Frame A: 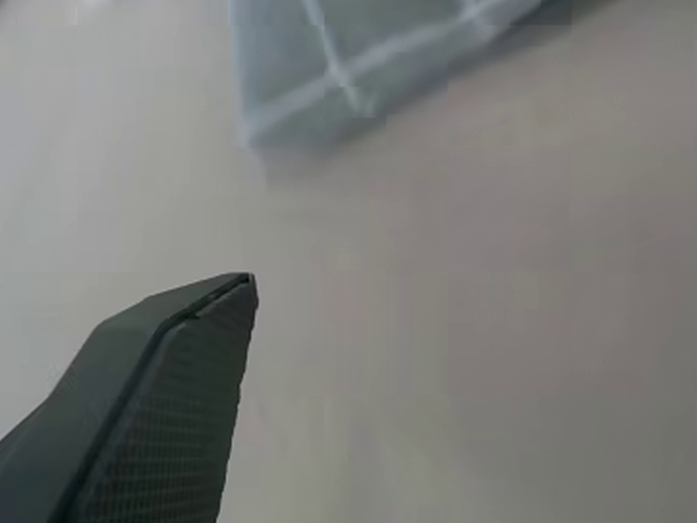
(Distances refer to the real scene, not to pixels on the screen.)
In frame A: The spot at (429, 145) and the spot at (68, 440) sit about 9 cm from each other.
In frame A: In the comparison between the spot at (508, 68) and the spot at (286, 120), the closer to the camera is the spot at (508, 68).
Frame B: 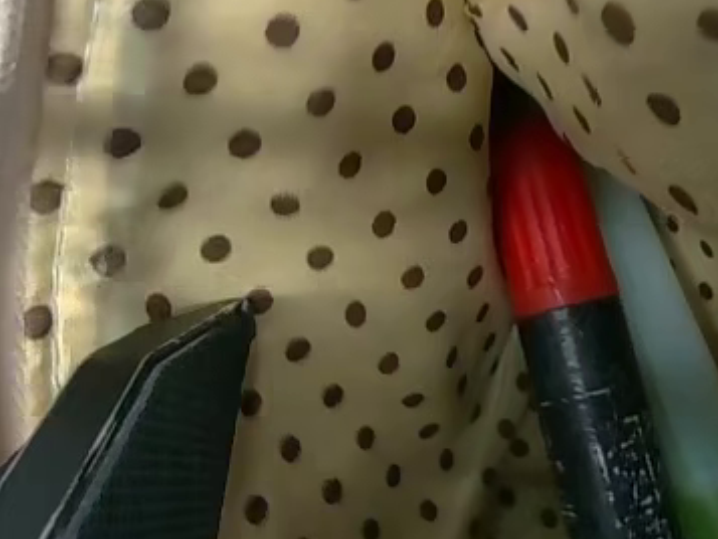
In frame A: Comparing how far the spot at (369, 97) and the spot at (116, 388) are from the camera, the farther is the spot at (369, 97).
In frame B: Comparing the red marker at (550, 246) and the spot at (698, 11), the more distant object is the red marker at (550, 246).
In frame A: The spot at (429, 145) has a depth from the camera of 14 cm.
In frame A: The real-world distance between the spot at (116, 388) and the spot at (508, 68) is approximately 9 cm.
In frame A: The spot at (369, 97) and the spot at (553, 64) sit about 4 cm from each other.
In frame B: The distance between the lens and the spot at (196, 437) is 8 cm.
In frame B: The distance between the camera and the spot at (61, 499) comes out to 7 cm.
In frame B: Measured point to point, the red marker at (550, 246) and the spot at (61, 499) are 7 cm apart.
